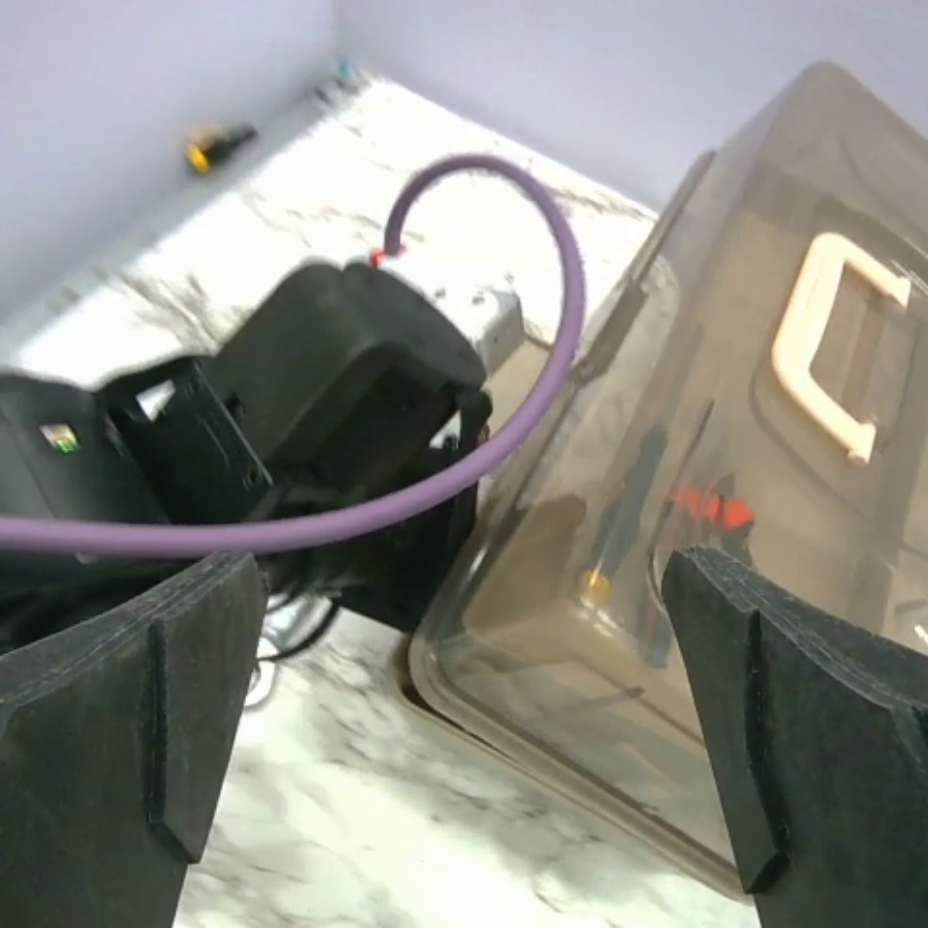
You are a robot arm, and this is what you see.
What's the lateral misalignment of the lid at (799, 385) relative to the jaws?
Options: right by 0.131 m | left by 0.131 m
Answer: right by 0.131 m
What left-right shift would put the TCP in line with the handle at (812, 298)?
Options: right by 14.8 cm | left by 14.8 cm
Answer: right by 14.8 cm
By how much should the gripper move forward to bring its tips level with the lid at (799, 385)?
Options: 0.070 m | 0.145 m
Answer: 0.145 m
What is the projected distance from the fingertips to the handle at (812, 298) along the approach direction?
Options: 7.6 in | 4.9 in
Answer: 7.6 in
